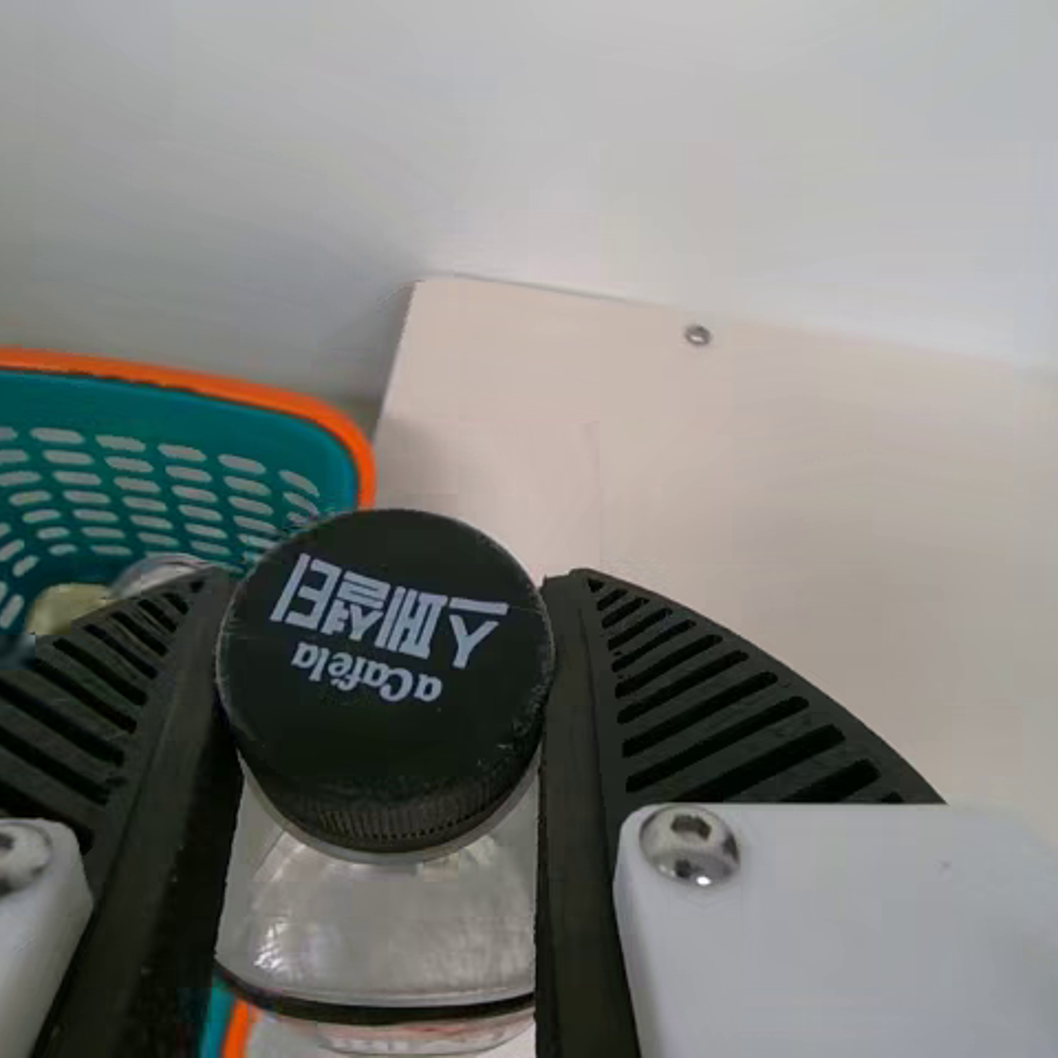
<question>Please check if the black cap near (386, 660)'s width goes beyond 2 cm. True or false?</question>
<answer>True</answer>
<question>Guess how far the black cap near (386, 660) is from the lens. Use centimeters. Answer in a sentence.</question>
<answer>The camera is separated from the black cap near (386, 660) by 9.9 cm.</answer>
